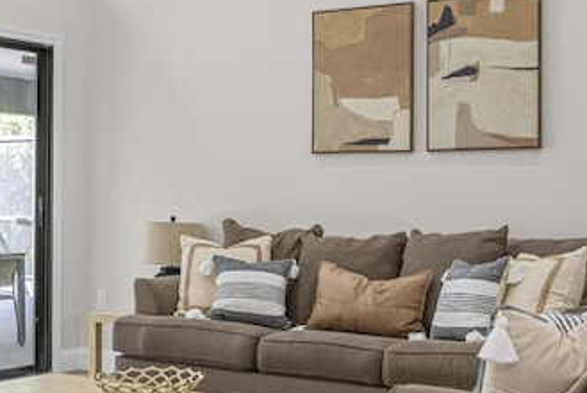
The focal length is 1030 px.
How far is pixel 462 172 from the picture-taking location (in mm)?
5198

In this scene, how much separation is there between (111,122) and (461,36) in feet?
7.99

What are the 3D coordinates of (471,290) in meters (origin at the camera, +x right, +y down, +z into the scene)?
(0.78, 0.41, 4.43)

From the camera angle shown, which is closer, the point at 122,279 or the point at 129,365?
the point at 129,365

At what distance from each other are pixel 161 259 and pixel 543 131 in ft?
7.32

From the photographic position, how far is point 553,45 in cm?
494

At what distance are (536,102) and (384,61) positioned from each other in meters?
0.87

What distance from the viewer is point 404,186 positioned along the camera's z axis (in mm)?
5389

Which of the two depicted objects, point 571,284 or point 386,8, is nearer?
point 571,284

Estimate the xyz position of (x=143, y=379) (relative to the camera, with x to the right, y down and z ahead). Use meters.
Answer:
(-0.60, 0.73, 4.10)

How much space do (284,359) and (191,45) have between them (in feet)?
7.69

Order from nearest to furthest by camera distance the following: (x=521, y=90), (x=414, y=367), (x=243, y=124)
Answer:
1. (x=414, y=367)
2. (x=521, y=90)
3. (x=243, y=124)

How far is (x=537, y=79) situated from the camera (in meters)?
4.94

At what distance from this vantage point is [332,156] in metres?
5.63

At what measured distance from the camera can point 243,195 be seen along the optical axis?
19.5 ft

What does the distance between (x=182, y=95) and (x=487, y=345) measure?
14.1ft

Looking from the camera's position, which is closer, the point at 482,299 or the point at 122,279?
the point at 482,299

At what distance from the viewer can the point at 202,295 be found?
5325mm

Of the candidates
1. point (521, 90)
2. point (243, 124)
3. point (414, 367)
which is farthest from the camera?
point (243, 124)

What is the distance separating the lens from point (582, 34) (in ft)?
16.0

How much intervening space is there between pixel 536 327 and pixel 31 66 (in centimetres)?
487

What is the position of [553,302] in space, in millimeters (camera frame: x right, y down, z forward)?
(1105, 450, 4317)

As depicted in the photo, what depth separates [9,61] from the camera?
6.30 meters
